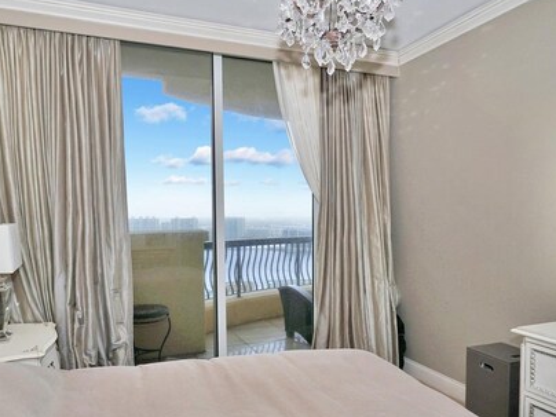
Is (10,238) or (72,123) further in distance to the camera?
(72,123)

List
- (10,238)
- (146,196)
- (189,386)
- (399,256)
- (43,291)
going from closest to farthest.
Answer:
(189,386), (10,238), (43,291), (146,196), (399,256)

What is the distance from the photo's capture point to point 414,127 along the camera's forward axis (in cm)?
353

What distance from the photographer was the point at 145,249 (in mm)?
2892

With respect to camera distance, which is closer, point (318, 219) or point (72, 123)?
point (72, 123)

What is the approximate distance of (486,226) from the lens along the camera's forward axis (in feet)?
9.59

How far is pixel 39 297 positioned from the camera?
241cm

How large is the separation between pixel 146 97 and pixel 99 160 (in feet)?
2.00

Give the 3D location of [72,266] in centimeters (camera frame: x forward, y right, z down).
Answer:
(250, -134, 37)

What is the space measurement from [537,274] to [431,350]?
1097 mm

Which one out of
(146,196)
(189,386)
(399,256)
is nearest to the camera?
(189,386)

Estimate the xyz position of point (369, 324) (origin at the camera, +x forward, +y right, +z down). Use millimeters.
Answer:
(3416, 750, 969)

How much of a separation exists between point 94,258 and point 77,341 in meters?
0.55

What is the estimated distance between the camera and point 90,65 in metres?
2.66

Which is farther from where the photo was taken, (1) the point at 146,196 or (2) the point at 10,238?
(1) the point at 146,196

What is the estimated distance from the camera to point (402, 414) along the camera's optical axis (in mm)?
1353

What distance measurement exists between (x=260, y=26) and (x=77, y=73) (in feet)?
4.44

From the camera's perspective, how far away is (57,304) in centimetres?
245

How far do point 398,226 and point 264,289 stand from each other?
4.29 ft

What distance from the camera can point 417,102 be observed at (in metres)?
3.51

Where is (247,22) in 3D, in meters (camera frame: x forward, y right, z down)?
(3.01, -0.24, -1.34)

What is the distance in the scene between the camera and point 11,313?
2342 mm

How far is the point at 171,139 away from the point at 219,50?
2.46ft
